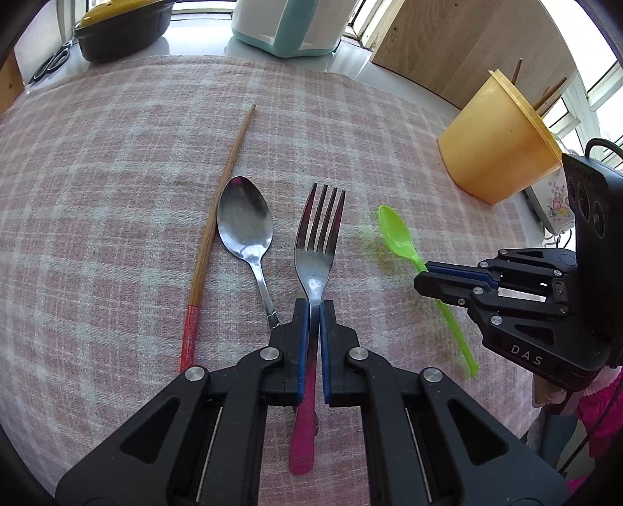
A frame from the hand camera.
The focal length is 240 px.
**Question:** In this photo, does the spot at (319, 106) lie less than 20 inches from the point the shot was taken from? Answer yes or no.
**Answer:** yes

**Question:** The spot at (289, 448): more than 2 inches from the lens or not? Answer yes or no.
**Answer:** yes

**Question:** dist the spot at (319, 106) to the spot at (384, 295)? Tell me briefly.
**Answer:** The Euclidean distance from the spot at (319, 106) to the spot at (384, 295) measures 7.5 inches.

